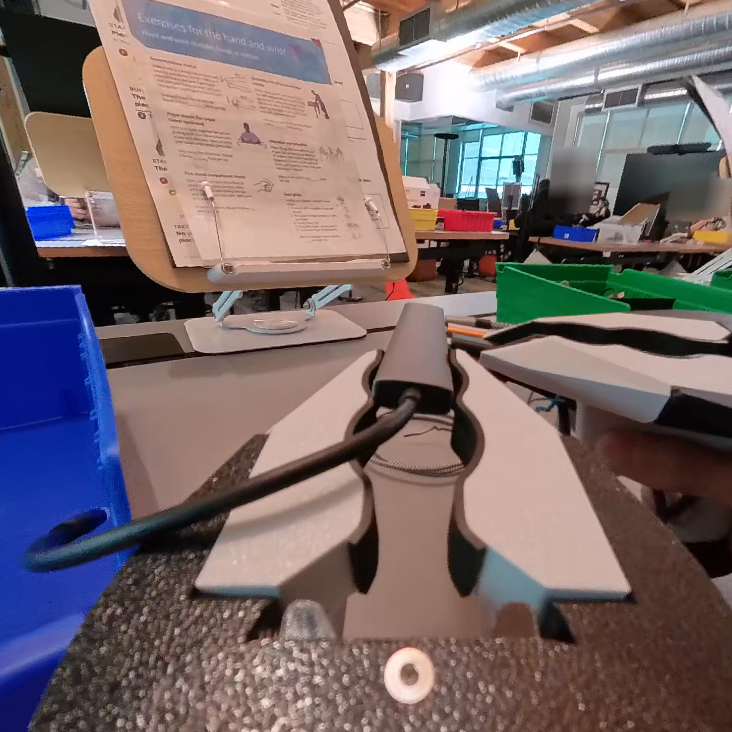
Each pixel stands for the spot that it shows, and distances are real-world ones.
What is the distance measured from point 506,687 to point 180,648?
0.144 feet

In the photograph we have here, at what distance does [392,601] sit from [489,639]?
0.524 ft

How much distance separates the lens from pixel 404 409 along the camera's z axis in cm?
10.0

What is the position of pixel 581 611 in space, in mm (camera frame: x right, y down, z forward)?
(33, 37, 55)

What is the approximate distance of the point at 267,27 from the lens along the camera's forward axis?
1.718ft

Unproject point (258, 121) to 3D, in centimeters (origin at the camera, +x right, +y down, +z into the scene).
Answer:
(-11.2, -26.6, 49.4)

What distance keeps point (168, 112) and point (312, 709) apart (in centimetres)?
52.6

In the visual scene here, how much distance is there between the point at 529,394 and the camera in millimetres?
411

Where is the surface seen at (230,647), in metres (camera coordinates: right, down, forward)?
(-0.018, 0.039, 0.056)

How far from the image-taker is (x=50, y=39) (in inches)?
50.09

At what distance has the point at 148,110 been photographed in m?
0.441

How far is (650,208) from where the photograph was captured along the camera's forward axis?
3160mm

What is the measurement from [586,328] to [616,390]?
38mm

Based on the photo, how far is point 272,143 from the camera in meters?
0.498

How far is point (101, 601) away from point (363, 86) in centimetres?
65.7

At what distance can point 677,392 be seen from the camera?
117mm

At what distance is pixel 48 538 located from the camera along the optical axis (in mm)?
93

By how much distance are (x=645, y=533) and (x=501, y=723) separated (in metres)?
0.043
